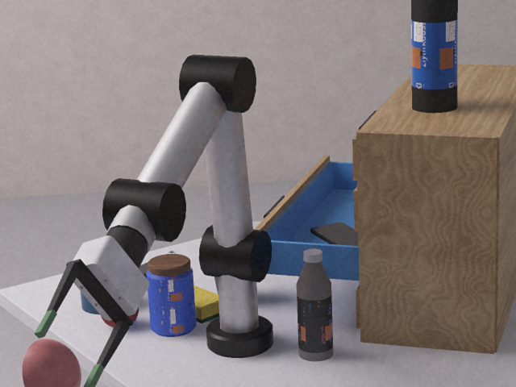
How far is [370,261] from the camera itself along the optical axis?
2.09m

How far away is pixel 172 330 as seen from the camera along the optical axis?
7.156ft

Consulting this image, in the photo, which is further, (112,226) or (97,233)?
(97,233)

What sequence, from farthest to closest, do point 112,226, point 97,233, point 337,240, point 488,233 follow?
point 97,233 > point 337,240 > point 488,233 > point 112,226

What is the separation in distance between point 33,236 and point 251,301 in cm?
284.6

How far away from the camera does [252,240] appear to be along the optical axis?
2.05 meters

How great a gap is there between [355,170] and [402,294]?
0.22 meters

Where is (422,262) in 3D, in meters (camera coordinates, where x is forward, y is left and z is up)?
(2.060, -0.263, -0.111)

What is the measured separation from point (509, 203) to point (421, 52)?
28.9cm

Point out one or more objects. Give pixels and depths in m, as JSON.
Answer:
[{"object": "jar", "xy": [171, 295], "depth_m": 2.162}]

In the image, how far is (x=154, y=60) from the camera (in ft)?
16.98

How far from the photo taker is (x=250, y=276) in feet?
6.75

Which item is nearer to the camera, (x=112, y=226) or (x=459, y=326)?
(x=112, y=226)

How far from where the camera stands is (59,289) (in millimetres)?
1678

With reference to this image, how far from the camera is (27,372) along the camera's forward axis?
5.275 feet

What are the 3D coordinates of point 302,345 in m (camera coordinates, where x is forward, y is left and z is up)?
(2.075, -0.072, -0.245)

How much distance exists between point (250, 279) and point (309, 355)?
15.6 cm

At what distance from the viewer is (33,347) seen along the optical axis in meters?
1.63
